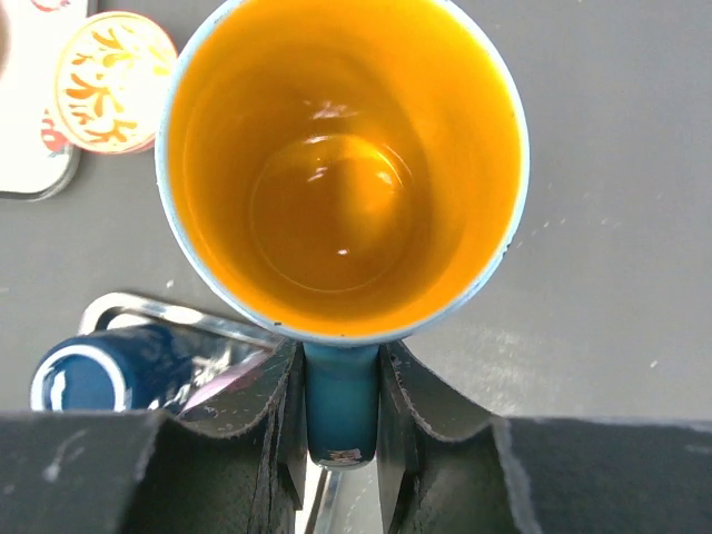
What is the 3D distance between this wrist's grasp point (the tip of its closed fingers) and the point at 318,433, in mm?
36

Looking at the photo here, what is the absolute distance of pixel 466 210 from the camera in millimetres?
124

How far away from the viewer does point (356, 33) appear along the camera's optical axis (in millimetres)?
112

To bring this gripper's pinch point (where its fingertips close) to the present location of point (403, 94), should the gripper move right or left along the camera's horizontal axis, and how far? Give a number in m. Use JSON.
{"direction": "right", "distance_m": 0.018}

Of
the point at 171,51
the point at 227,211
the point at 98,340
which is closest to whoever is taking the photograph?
the point at 227,211

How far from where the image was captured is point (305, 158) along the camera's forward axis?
0.510 feet

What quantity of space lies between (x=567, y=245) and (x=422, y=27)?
0.994 feet

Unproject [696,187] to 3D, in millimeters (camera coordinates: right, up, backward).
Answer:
(278, 68, -351)

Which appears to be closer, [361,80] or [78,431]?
[78,431]

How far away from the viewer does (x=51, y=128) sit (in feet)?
1.34

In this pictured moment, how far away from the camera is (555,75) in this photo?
0.37 meters

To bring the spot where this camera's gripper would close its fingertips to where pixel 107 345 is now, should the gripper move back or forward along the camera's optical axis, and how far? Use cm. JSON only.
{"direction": "forward", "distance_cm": 16.5}

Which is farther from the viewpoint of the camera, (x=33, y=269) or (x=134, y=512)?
(x=33, y=269)

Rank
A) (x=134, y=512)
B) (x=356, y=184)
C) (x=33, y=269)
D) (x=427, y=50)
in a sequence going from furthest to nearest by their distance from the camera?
(x=33, y=269) → (x=356, y=184) → (x=427, y=50) → (x=134, y=512)

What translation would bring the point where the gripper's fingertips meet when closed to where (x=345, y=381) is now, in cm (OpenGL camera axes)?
(0.1, -1.0, 2.8)

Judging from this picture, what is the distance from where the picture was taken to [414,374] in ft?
0.32

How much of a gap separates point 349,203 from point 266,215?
0.100 feet

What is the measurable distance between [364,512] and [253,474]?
14.27 inches

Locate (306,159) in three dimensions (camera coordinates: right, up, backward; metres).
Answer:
(-0.018, 0.040, -0.156)

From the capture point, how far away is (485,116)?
0.357ft

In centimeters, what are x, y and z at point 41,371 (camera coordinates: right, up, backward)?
(-22.8, -7.3, -31.2)

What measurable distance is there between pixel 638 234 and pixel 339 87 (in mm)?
325

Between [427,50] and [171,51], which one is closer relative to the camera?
[427,50]

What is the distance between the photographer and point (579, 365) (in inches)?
13.96

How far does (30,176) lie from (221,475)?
1.559 ft

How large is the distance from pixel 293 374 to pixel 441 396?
0.115ft

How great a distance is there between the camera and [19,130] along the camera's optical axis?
0.41 m
